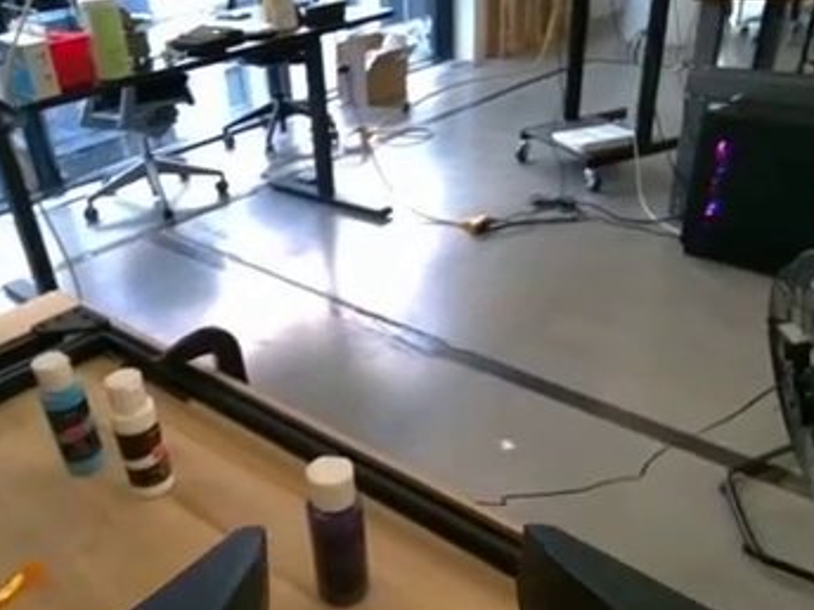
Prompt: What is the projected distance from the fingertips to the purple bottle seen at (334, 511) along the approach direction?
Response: Approximately 0.299m

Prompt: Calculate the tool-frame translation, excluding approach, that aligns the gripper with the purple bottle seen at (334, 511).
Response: 0.010m to the left; 0.149m down

